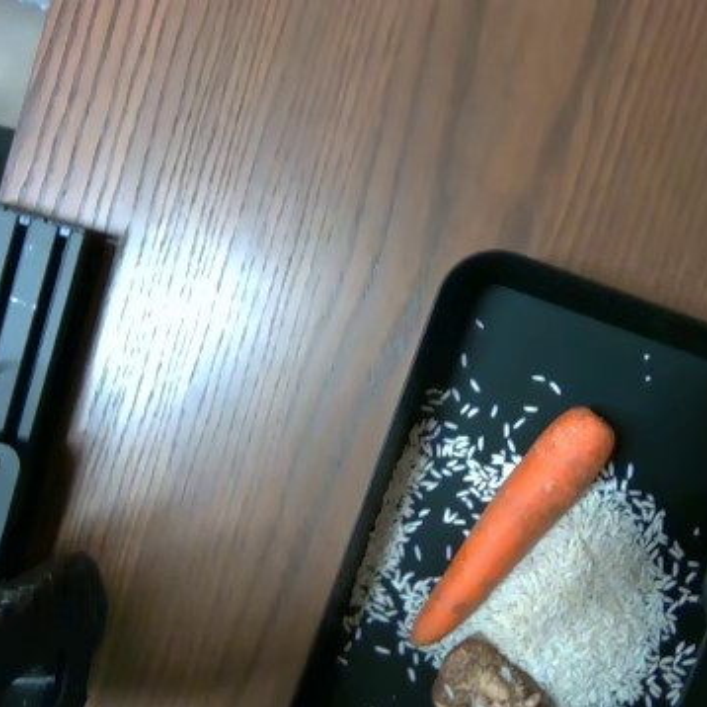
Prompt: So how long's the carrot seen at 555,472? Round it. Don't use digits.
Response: Fourteen centimetres

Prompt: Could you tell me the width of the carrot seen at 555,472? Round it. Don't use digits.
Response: Three centimetres

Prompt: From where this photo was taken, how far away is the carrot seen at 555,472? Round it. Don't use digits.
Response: Twenty-eight centimetres

